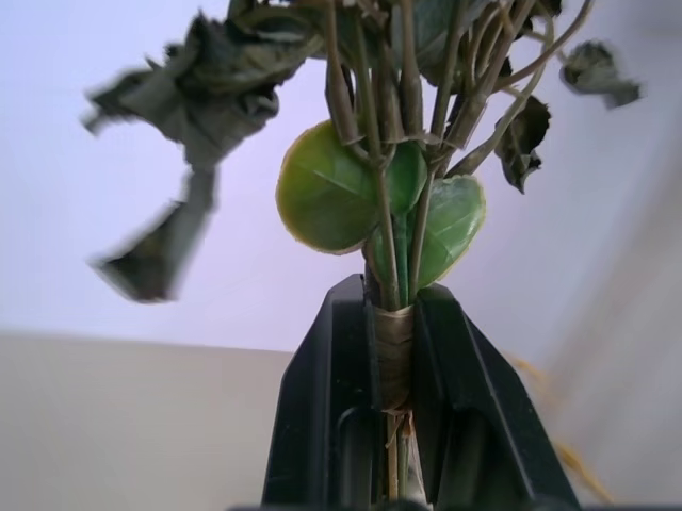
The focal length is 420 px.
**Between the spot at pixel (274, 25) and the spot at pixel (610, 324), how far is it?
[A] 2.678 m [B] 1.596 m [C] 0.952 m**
[C]

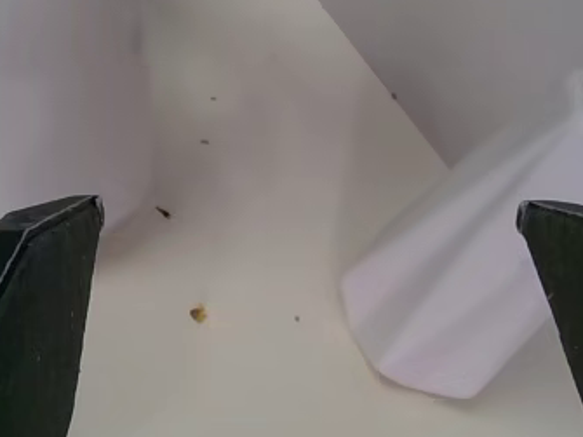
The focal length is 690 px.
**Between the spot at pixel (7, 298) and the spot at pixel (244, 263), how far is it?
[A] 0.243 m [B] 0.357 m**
[A]

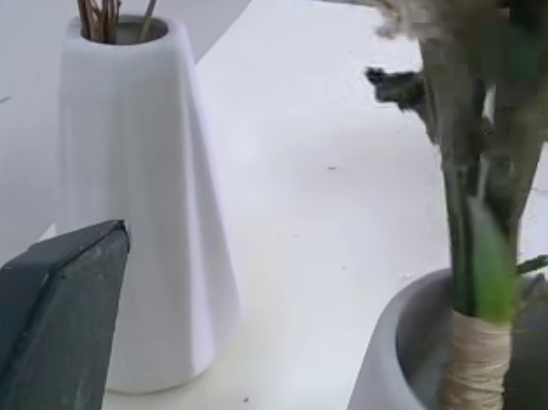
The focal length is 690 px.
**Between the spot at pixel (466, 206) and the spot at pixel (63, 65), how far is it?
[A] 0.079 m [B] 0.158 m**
[B]

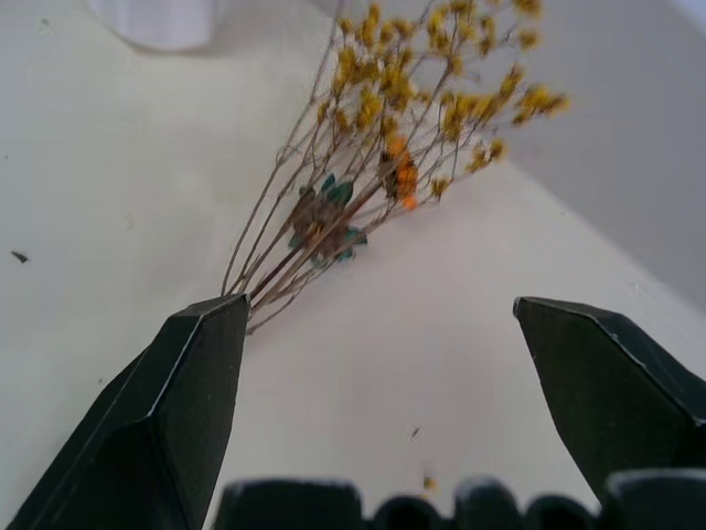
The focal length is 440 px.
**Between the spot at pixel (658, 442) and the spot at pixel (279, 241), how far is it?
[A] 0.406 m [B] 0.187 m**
[B]

